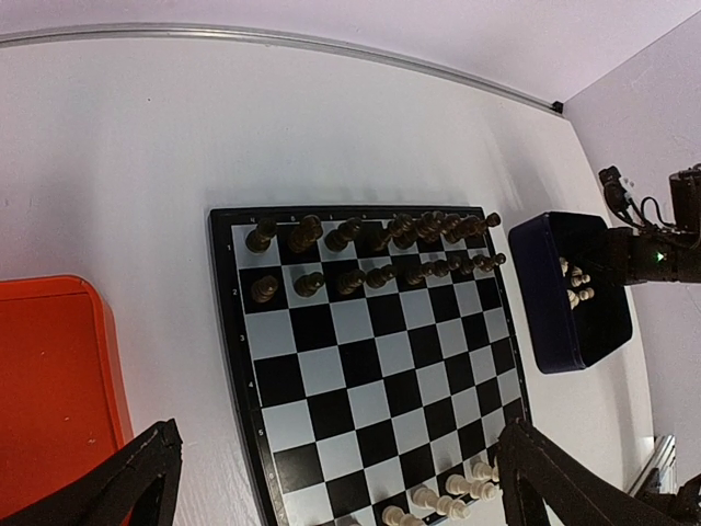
Between the surface at <556, 88> and the surface at <126, 510>, the lens is nearest to the surface at <126, 510>.
Measured from the camera, the surface at <46, 442> is seven inches away.
The vector from the surface at <275, 490> to the surface at <126, 510> has a length of seven inches.
The estimated depth of the surface at <267, 135> from the camera is twelve inches.
The camera's distance to the surface at <275, 490> comes out to eight inches.
